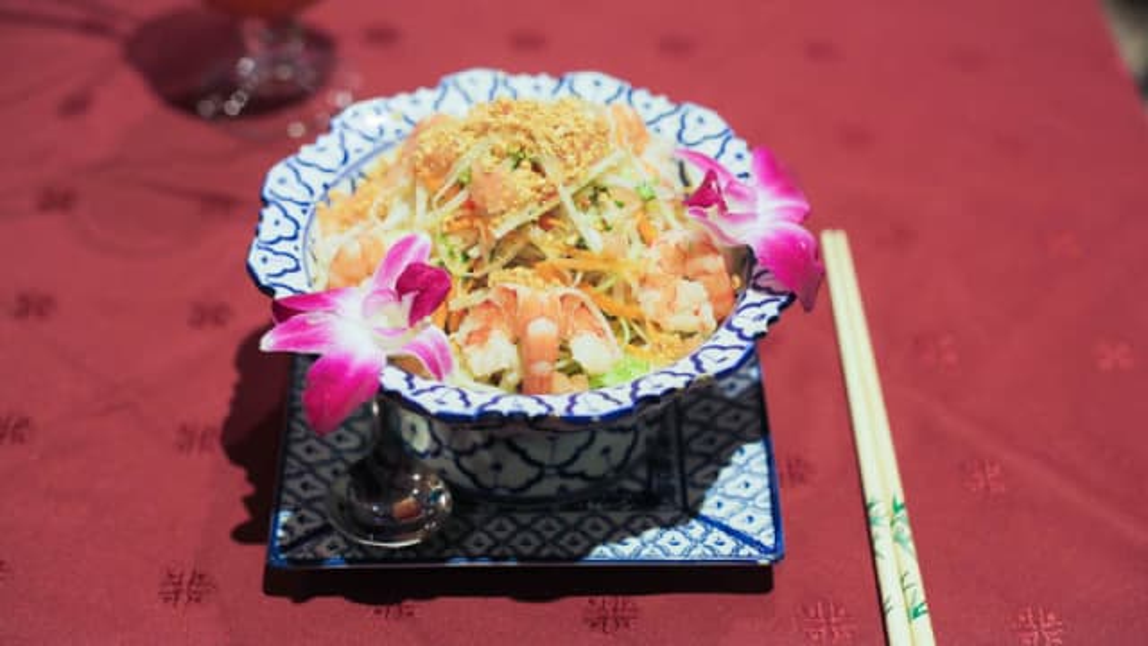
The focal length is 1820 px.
For this image, determine the depth of the pink orchid flower at (x=365, y=331). 58.5 cm.
Give me the range from the camera to the square serving plate at (x=612, y=526). 63.0 cm.
How far does pixel (x=700, y=440) lie from the point of view of this shot? 66.3 cm.
